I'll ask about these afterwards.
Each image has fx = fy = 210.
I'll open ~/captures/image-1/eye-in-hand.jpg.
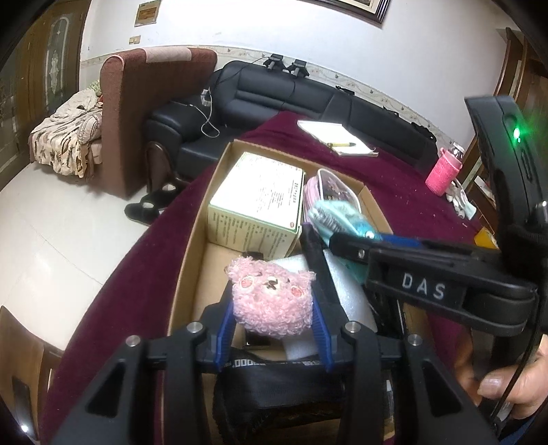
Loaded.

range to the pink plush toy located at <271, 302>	97mm
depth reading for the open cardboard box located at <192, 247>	137mm
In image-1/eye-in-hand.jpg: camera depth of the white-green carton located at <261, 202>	171mm
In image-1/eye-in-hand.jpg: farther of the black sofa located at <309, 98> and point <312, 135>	the black sofa located at <309, 98>
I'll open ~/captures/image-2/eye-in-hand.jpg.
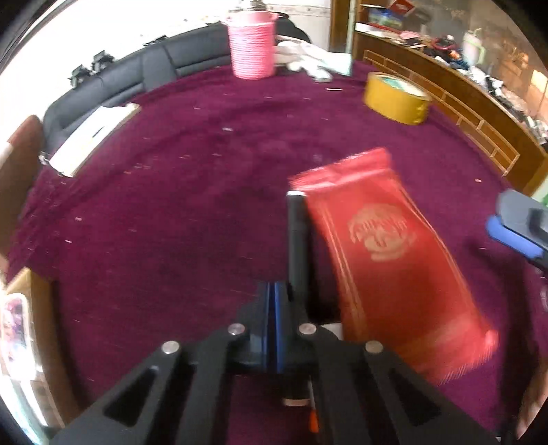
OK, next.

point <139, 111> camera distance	304mm
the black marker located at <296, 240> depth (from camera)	140mm
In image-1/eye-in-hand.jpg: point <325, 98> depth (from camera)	1245mm
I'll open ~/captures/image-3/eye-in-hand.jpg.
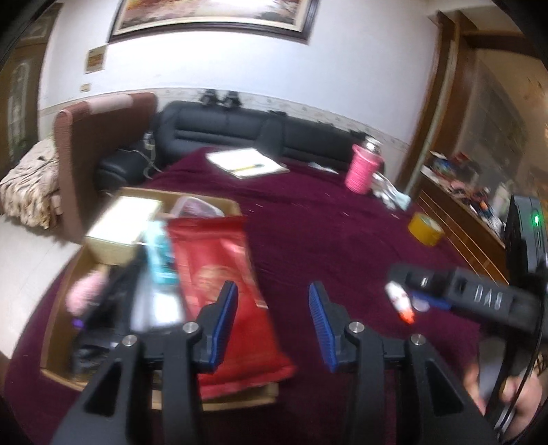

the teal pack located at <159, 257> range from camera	181mm
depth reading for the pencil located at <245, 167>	581mm
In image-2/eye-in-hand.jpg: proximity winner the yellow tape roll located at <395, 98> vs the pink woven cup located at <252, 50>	the yellow tape roll
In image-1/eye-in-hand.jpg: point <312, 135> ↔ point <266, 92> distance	1007mm
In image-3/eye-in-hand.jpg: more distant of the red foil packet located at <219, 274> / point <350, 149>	point <350, 149>
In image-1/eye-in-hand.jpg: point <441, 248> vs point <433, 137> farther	point <433, 137>
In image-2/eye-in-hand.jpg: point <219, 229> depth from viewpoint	159mm
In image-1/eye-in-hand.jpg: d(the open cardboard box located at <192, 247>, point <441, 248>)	184mm
